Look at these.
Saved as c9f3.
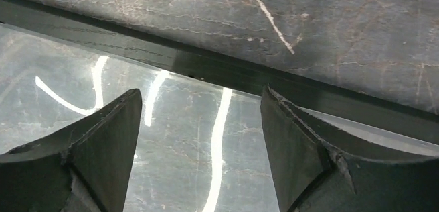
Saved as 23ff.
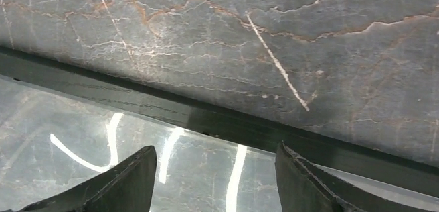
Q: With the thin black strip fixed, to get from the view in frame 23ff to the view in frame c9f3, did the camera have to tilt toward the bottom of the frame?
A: Yes.
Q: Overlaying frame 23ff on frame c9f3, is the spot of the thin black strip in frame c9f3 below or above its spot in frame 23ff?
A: Above.
